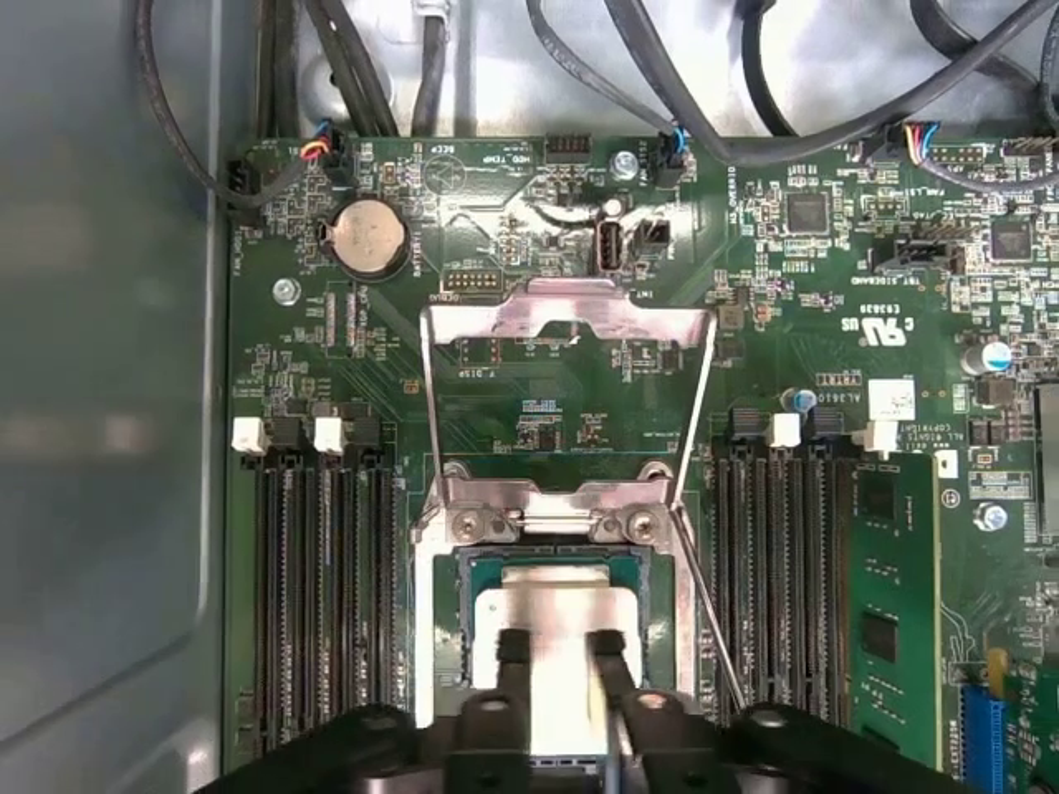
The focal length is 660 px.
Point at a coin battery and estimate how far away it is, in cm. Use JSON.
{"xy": [369, 242], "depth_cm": 17.7}
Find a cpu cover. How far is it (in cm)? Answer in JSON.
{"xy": [571, 311], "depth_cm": 13.4}
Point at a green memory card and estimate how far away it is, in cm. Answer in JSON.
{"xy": [886, 612], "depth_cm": 15.8}
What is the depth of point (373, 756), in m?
0.094
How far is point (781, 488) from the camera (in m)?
0.177
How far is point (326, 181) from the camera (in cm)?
18.4
